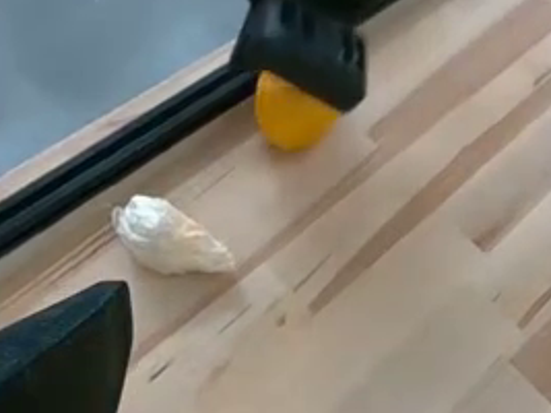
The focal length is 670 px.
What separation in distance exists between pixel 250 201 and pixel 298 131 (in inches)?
2.09

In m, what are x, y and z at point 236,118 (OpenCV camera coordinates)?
(-0.025, -0.058, 0.444)

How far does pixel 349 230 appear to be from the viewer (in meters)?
0.416

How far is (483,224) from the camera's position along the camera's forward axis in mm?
430

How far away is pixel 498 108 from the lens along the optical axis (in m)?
0.479

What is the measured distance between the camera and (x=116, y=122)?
0.424 meters

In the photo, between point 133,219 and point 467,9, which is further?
point 467,9

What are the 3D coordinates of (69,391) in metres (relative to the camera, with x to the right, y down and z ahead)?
(-0.026, 0.023, 0.085)

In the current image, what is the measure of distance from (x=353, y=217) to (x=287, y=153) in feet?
0.198

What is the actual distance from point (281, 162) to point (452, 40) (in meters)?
0.180

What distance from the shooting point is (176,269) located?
375 mm

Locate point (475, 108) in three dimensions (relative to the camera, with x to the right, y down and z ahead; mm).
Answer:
(145, -71, 477)

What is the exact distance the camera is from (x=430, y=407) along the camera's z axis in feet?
1.210

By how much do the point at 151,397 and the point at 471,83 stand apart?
0.313 meters

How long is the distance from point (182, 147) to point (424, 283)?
17.3cm

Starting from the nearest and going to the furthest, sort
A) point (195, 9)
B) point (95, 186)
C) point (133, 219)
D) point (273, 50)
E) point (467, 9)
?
point (273, 50) → point (133, 219) → point (95, 186) → point (467, 9) → point (195, 9)

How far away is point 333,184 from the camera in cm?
43.0

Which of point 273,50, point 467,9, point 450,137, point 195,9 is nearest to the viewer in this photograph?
point 273,50

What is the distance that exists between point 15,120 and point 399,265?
1238mm

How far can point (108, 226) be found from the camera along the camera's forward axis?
39.5 centimetres

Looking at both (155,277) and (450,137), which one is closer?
(155,277)

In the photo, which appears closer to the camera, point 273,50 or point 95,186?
point 273,50

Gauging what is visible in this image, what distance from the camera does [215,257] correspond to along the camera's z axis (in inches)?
14.76
